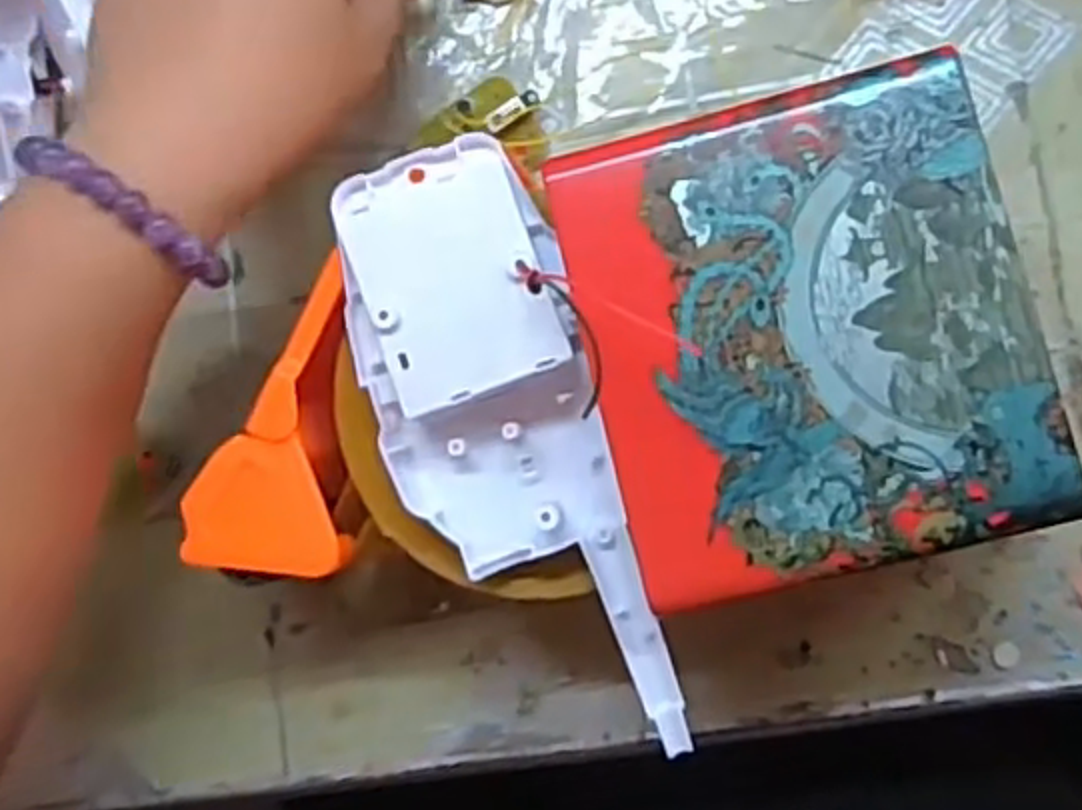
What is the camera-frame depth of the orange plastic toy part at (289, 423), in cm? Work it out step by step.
Opposite edges: (333, 250), (318, 579)
Physical size across the line of sight ≈ 9.0 cm
Size in pixels = sqrt((333 - 318)^2 + (579 - 250)^2) = 329 px
Focal length ≈ 1160 px
Depth = focal length * physical size / size in pixels = 1160 * 9.0 / 329 = 31.7 cm
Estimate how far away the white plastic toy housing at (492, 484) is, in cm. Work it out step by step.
Opposite edges: (495, 140), (665, 753)
Physical size across the line of sight ≈ 16.8 cm
Size in pixels = sqrt((665 - 495)^2 + (753 - 140)^2) = 636 px
Depth = focal length * physical size / size in pixels = 1160 * 16.8 / 636 = 30.6 cm
